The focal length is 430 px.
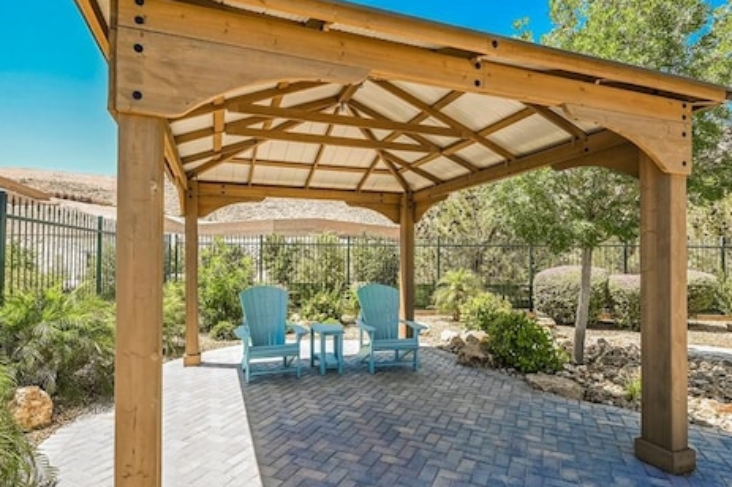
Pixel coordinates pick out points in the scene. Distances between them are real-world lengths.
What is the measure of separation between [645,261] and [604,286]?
7014 millimetres

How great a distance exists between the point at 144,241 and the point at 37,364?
10.5 feet

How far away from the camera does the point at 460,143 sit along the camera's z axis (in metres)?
4.89

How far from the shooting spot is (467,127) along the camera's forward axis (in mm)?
4534

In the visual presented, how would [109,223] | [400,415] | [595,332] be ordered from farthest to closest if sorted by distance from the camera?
1. [595,332]
2. [109,223]
3. [400,415]

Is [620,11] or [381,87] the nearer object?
[381,87]

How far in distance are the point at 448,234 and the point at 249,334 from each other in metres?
10.1

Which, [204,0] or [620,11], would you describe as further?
[620,11]

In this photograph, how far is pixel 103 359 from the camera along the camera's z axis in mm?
4241

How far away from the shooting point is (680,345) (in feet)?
10.3

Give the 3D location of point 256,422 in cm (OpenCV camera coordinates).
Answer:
(-100, 163, 375)

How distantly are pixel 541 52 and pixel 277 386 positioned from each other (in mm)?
4156

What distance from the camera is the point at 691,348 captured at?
7.54 metres

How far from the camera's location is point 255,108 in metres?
3.84

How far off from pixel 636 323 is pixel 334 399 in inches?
307

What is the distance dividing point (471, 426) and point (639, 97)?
9.67ft

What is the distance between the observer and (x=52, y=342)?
13.1 ft

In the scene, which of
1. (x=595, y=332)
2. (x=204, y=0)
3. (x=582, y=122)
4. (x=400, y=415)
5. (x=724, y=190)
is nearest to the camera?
(x=204, y=0)

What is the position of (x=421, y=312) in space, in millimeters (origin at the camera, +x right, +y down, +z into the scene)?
(1389, 1785, 10945)

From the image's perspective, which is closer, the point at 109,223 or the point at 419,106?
the point at 419,106

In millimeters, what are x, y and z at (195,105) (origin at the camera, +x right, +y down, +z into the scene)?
(-799, -640, 1961)

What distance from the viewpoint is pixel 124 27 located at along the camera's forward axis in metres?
1.84

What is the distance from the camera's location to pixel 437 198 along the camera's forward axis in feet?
22.2
